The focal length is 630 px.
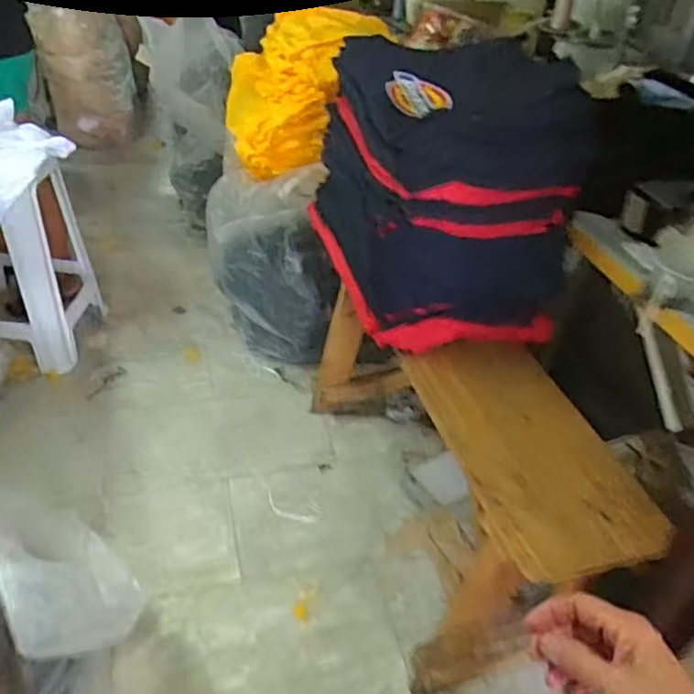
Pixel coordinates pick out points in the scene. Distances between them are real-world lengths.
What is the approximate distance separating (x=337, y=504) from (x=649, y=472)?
2.383ft

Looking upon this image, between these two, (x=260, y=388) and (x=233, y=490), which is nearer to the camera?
(x=233, y=490)

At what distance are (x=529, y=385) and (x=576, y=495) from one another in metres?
0.234

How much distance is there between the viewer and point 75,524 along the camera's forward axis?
123.1 centimetres

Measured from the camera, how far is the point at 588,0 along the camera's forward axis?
1.685m

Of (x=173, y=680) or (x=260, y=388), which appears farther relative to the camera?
(x=260, y=388)

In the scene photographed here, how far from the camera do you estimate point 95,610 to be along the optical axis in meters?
1.015

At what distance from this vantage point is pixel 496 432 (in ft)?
3.708

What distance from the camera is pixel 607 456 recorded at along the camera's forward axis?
1.113m

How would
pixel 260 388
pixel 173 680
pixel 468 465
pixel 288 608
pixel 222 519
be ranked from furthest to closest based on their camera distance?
pixel 260 388
pixel 222 519
pixel 288 608
pixel 173 680
pixel 468 465

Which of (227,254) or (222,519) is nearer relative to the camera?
(222,519)

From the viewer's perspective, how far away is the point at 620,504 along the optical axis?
1017 mm

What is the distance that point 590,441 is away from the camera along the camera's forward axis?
44.59 inches

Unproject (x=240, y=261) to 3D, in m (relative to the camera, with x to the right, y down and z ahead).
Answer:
(-0.316, -0.254, 1.881)

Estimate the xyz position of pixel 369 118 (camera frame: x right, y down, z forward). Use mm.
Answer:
(46, -473, 1313)

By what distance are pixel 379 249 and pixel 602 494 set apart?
0.609 metres

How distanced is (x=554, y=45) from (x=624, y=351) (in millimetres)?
886

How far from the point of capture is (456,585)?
1.413m

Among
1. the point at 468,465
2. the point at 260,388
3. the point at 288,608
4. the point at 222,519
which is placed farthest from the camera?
the point at 260,388

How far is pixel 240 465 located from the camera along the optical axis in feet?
5.397

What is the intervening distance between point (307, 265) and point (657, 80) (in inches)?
38.19

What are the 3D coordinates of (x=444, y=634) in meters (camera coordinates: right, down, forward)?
(0.180, 0.531, 1.169)

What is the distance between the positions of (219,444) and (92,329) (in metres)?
0.638
